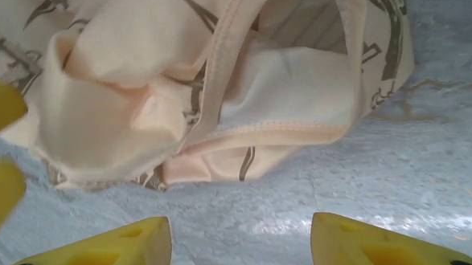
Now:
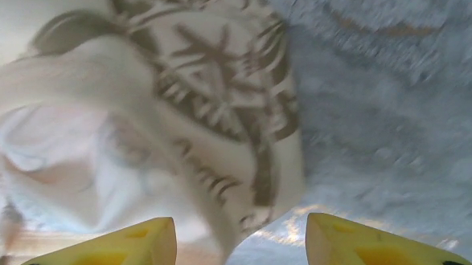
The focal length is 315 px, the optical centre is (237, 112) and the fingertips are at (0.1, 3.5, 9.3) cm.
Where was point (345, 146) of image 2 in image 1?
[447, 23]
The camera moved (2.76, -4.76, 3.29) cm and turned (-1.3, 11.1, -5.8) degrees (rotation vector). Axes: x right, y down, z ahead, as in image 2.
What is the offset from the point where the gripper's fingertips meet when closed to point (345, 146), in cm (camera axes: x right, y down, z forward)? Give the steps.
Match in image 1: (447, 23)
Lens distortion: small
With the camera's turn undone = (447, 23) rotated by (1.3, -11.1, 5.8) degrees = (376, 41)
Disparity in y = 41 - 146 = -105 px
Pixels from centre = 41 - 112 = -71 px
Depth = (focal length * move down - pixels from centre * move ahead) / disparity = (315 * (-4.76) - (-71) * 3.29) / (-105) = (-1499.4 - (-233.59)) / (-105) = -1265.81 / (-105) = 12.1 cm
Right of the camera = (x - centre x) * depth / focal length = (345 - 237) * 12.1 / 315 = 4.1 cm
Down from the camera = (y - centre y) * depth / focal length = (146 - 112) * 12.1 / 315 = 1.3 cm
From the fingertips = (right, down, depth) - fingertips = (4.1, 1.3, 12.1) - (0.1, 3.5, 9.3) = (4.0, -2.2, 2.8) cm
Between the fingers? no
